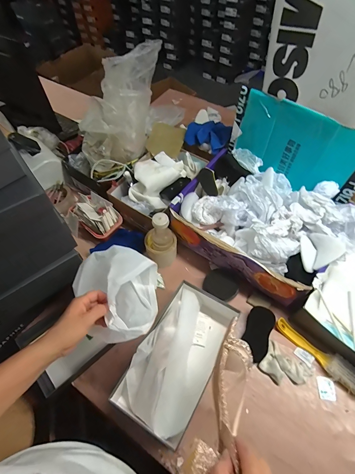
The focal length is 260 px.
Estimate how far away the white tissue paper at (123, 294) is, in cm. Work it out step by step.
Endpoints: (118, 245), (118, 343)
Physical size ≈ 18.5 cm
Apparent size = 343 - 245 = 98 px
Depth = focal length · physical size / apparent size = 260 · 18.5 / 98 = 49.1 cm
